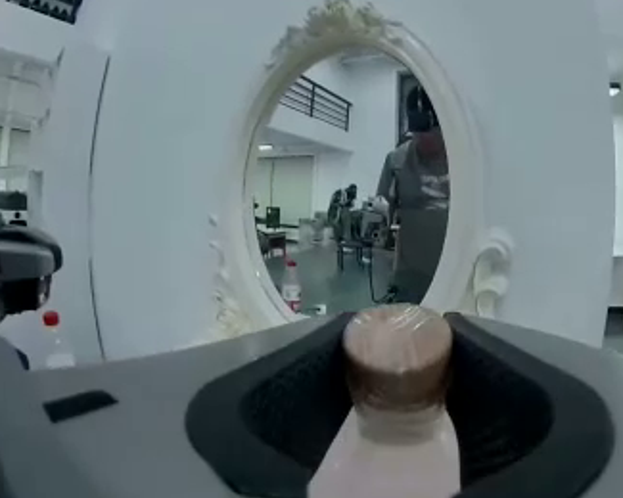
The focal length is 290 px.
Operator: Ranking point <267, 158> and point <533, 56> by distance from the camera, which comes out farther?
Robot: Point <267, 158>, I'd say.
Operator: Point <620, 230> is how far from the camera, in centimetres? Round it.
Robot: It's about 178 cm away.
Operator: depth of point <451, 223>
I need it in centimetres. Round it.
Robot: It's roughly 38 cm from the lens.
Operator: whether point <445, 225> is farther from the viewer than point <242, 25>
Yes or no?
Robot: No
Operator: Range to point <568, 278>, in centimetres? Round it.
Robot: Close to 32 cm.
